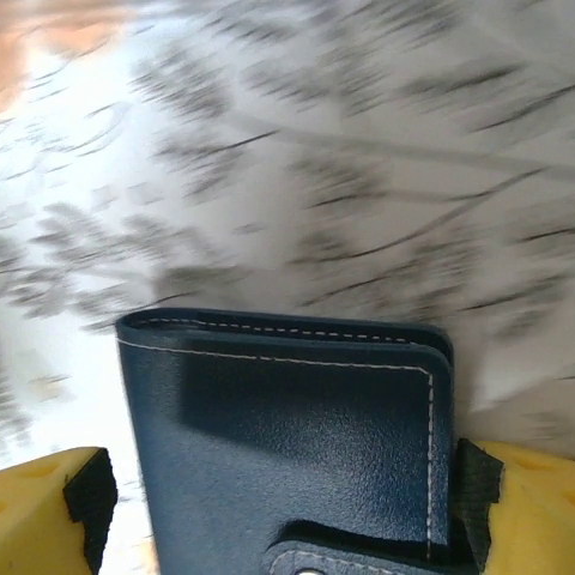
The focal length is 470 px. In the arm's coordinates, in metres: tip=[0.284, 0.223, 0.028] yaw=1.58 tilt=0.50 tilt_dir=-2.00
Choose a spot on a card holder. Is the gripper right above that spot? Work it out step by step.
Card holder: pixel (288, 428)
Where the gripper would land: (285, 465)
Gap right in the image ≈ 0.001 m
Gap up in the image ≈ 0.009 m
Image right, in the arm's axes = (cos(yaw), sin(yaw)) = (cos(1.58), sin(1.58)) = (-0.009, 1.000)
Image up, in the arm's axes = (-sin(yaw), cos(yaw)) = (-1.000, -0.009)
Move = gap right · image right + gap up · image up = 0.001 · (-0.009, 1.000) + 0.009 · (-1.000, -0.009) = (-0.009, 0.001) m
Target = tip + move = (0.284, 0.223) + (-0.009, 0.001) = (0.275, 0.224) m
Length of the move = √((-0.009)² + 0.001²) = 0.009 m
Lined up (within 0.02 m)? 0.009 < 0.02, so yes
